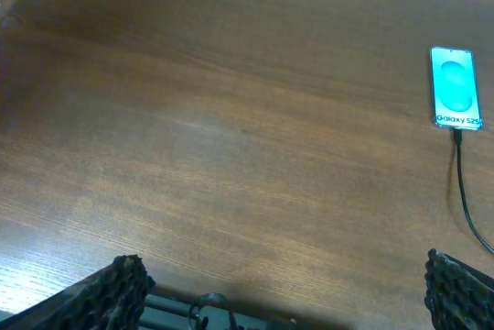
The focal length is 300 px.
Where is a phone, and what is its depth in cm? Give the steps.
Position in the image: (456, 105)
Edges: (434, 89), (476, 87)
Size in the image = sqrt((476 - 434)^2 + (89 - 87)^2) = 42 px
Real size ≈ 6.9 cm
Distance = focal length * real size / size in the image = 300 * 6.9 / 42 = 49.3 cm
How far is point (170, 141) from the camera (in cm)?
42.0
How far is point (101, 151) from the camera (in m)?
0.41
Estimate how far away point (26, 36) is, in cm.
46.7
